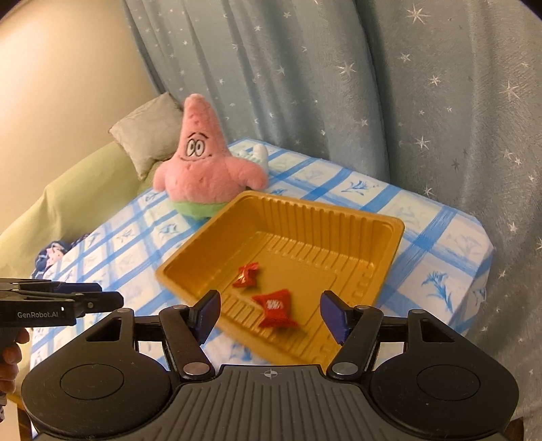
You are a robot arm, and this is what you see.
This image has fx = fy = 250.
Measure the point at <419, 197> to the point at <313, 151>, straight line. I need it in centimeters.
43
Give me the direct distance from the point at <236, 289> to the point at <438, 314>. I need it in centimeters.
27
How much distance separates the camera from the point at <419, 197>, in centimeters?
40
